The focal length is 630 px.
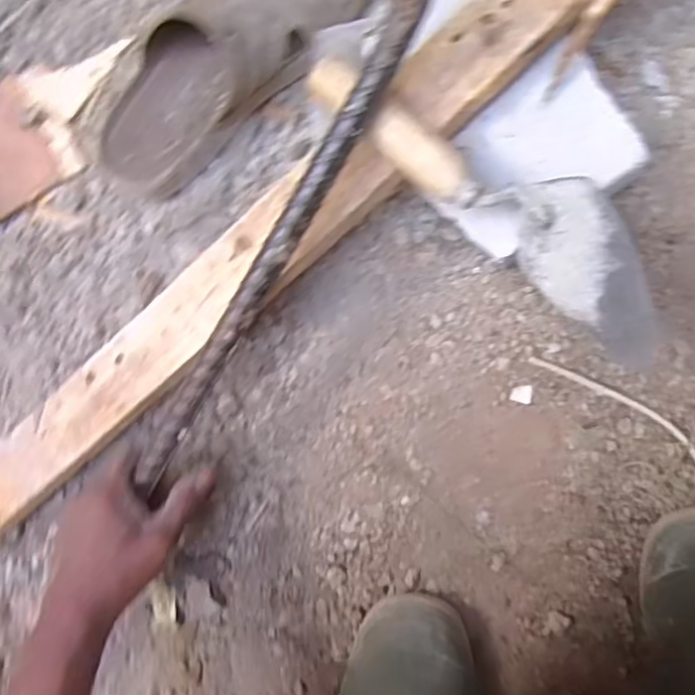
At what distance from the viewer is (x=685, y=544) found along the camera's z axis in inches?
17.90

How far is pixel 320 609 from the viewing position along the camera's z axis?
54.9cm

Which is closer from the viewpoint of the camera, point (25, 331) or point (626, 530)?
point (626, 530)

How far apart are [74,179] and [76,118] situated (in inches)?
2.12

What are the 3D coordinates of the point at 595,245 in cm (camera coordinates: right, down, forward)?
(15.2, -6.3, 38.1)

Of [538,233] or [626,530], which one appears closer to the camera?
[538,233]

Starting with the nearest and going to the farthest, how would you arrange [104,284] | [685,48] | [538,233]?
[538,233], [685,48], [104,284]

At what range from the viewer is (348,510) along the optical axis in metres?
0.538

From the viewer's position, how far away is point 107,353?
0.502m

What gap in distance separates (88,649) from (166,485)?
0.115 m

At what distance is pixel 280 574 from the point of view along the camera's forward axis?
55.6 centimetres

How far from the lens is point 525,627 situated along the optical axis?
1.704 feet

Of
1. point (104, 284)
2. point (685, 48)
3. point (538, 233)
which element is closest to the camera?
point (538, 233)

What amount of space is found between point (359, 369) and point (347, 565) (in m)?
0.165

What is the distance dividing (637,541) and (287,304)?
13.45 inches

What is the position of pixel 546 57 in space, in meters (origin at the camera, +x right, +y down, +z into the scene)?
(0.136, -0.199, 0.419)

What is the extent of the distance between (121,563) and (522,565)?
30.3 cm

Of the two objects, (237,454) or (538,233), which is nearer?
(538,233)

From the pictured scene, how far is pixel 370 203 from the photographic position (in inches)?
17.61

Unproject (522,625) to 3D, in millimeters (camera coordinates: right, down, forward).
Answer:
(142, 225, 519)

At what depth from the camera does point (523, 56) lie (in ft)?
1.333

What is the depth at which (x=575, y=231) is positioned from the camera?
0.390 m

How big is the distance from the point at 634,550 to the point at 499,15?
0.406 metres
